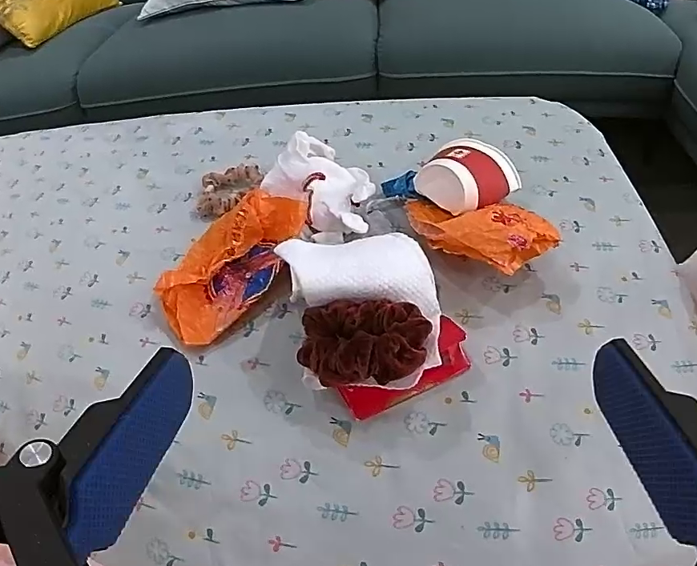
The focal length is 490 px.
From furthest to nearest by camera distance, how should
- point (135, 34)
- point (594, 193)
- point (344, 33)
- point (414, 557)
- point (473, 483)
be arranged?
point (135, 34), point (344, 33), point (594, 193), point (473, 483), point (414, 557)

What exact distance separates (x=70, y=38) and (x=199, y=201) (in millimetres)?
988

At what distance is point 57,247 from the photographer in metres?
0.46

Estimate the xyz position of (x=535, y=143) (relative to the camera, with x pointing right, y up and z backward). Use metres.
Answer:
(0.210, 0.153, -0.511)

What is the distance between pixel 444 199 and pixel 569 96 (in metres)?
0.75

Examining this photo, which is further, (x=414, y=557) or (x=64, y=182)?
(x=64, y=182)

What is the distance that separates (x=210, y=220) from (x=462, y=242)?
0.820ft

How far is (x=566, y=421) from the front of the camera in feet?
1.01

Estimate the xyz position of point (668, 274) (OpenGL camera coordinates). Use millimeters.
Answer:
(279, -2, -370)

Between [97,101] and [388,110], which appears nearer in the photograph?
[388,110]

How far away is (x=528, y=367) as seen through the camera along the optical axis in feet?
1.11

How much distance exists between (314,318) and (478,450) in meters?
0.14

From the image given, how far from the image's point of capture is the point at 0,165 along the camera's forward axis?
58.9 centimetres

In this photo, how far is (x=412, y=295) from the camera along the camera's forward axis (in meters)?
0.34

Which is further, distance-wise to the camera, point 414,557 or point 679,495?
point 414,557

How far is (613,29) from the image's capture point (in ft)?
2.78

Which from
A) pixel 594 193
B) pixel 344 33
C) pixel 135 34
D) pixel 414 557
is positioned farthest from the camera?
pixel 135 34

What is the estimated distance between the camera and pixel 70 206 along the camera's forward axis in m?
0.51

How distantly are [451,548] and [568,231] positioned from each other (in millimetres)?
296

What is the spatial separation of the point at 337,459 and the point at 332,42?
0.85m

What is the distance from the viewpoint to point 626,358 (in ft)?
0.33

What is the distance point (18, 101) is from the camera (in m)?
0.97

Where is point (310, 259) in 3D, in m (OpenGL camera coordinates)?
(-0.025, 0.015, -0.326)
